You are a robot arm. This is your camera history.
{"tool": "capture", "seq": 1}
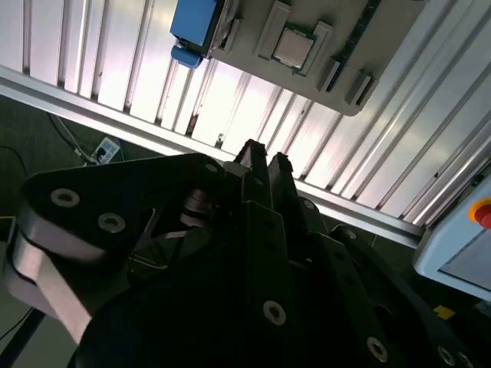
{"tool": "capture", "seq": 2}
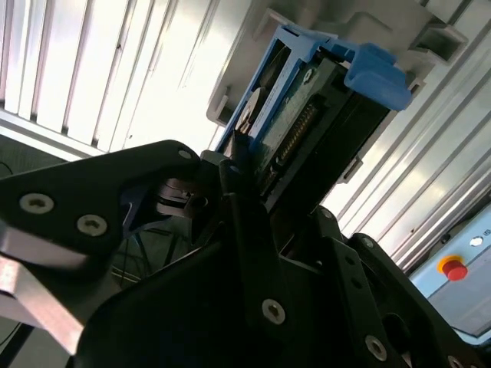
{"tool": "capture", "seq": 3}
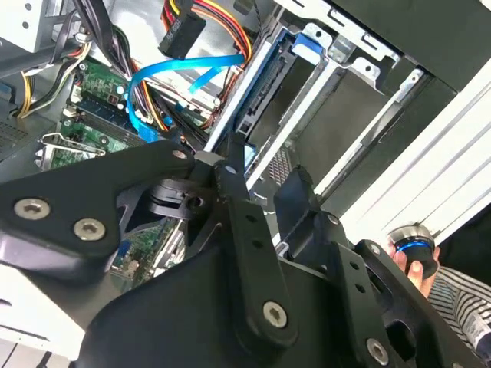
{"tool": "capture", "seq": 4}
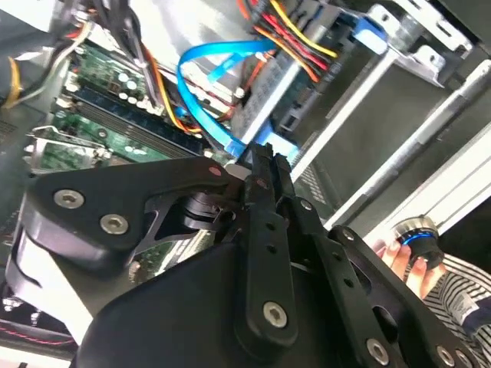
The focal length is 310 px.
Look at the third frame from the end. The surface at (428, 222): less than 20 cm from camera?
no
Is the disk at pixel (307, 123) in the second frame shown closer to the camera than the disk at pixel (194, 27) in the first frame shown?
yes
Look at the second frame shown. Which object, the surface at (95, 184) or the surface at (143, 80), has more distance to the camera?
the surface at (143, 80)
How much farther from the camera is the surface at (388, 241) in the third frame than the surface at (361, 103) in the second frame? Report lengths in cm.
35.2 cm
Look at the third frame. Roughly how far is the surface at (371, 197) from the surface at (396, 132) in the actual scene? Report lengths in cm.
25.8 cm
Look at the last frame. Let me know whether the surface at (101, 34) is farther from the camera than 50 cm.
no
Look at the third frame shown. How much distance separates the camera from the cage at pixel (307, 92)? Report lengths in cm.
19.0 cm
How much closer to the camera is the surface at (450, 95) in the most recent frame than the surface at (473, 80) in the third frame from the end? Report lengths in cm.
19.4 cm
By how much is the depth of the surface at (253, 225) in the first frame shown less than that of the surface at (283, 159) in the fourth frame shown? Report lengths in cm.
6.6 cm
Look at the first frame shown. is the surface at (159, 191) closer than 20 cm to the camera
yes
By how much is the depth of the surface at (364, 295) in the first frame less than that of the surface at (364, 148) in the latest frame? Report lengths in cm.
16.4 cm
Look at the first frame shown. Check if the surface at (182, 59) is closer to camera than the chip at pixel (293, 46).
yes
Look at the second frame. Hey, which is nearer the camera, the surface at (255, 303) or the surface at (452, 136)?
the surface at (255, 303)
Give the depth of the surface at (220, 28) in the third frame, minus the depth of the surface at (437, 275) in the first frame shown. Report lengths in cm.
-12.8 cm
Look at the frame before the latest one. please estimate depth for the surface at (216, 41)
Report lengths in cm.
31.6 cm
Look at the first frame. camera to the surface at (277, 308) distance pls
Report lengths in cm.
6.6 cm
